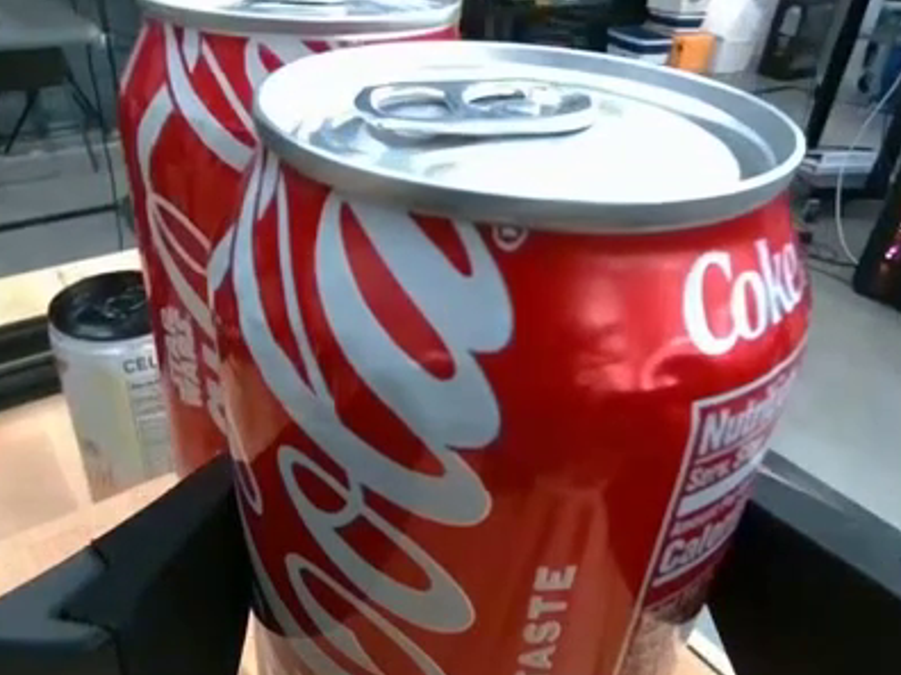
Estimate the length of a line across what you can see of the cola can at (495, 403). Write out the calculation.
Real span ≈ 5.2 cm
Edge pixels: (226, 403), (783, 403)
Span in pixels = 783 - 226 = 557 px
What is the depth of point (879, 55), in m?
3.146
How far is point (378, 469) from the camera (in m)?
0.063
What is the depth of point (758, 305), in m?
0.061
